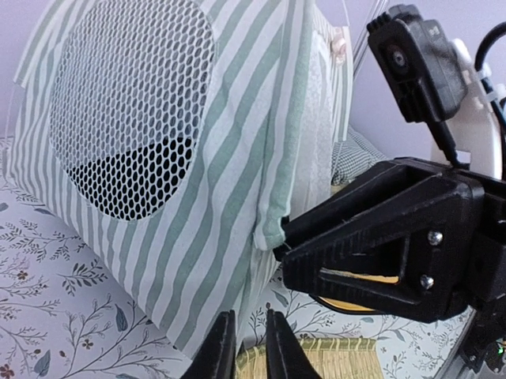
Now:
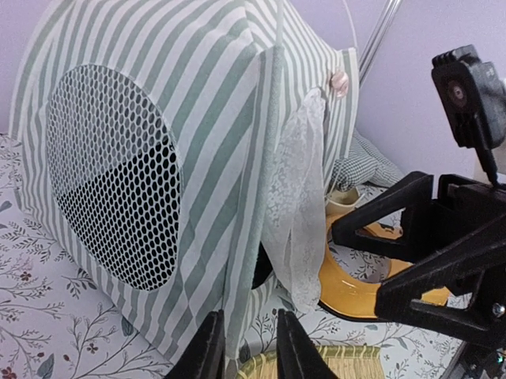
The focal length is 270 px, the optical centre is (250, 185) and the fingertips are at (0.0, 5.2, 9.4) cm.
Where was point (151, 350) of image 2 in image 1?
[145, 345]
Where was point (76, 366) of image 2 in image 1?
[71, 362]
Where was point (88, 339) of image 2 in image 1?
[83, 335]
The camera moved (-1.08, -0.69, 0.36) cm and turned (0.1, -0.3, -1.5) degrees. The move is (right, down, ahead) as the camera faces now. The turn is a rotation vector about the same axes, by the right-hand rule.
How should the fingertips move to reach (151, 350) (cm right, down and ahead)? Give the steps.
Match in image 1: (145, 345)
Lens distortion: too large to triangulate
Depth ≈ 24.4 cm
Right of the camera ≈ -10.9 cm
Down from the camera ≈ 18.1 cm
From the fingertips = (right, down, depth) − fingertips = (-10.9, 18.1, 24.4) − (0.0, 5.2, 9.4) = (-10.9, 12.9, 15.0) cm
Between the fingers? no
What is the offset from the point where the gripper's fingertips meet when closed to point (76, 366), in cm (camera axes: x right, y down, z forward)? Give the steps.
Match in image 1: (71, 362)
Lens distortion: too large to triangulate
Depth ≈ 19.7 cm
Right of the camera ≈ -18.3 cm
Down from the camera ≈ 19.0 cm
From the fingertips = (right, down, depth) − fingertips = (-18.3, 19.0, 19.7) − (0.0, 5.2, 9.4) = (-18.3, 13.8, 10.3) cm
Between the fingers? no
